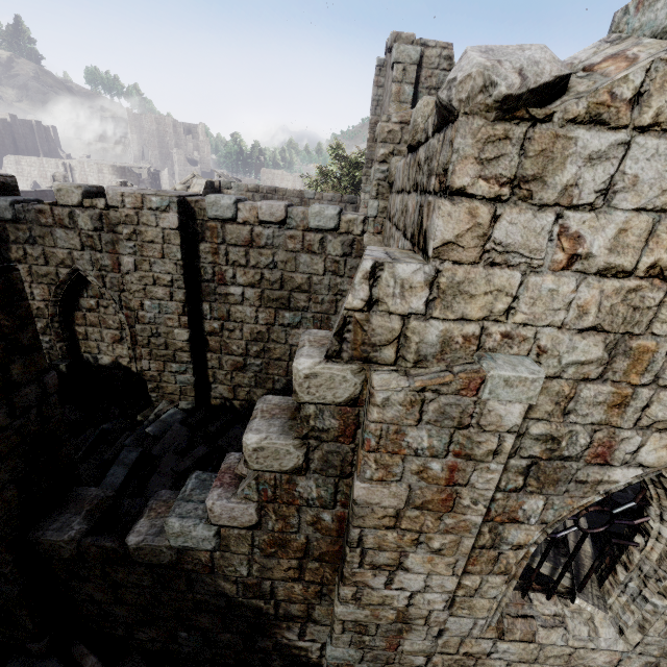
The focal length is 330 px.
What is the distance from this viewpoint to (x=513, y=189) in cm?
235

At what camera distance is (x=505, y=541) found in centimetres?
389

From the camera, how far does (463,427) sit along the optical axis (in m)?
2.82

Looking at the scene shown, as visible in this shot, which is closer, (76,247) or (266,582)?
(266,582)

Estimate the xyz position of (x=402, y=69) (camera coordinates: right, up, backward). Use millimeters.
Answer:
(1958, 7464, -9422)

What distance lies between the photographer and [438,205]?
250 cm

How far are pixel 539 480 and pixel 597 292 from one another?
2059 millimetres

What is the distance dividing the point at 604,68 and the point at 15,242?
10931mm

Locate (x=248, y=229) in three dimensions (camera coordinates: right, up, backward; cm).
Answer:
(-190, 231, -744)

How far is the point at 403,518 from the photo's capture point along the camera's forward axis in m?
3.30

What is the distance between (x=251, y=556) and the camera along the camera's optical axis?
417cm

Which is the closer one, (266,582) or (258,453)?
(258,453)

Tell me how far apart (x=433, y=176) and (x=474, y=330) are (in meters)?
1.33

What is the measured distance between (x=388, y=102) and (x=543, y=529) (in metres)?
11.3

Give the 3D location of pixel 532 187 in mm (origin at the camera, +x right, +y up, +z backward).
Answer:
(1394, 1028, -2342)

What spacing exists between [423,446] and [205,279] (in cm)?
674

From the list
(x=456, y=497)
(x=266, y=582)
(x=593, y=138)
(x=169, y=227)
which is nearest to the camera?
(x=593, y=138)

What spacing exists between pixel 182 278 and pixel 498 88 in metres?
7.15

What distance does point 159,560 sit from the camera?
426 cm

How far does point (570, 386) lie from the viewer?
118 inches

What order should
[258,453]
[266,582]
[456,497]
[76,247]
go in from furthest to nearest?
1. [76,247]
2. [266,582]
3. [258,453]
4. [456,497]

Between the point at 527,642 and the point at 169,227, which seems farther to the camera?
the point at 169,227

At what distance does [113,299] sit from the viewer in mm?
8289
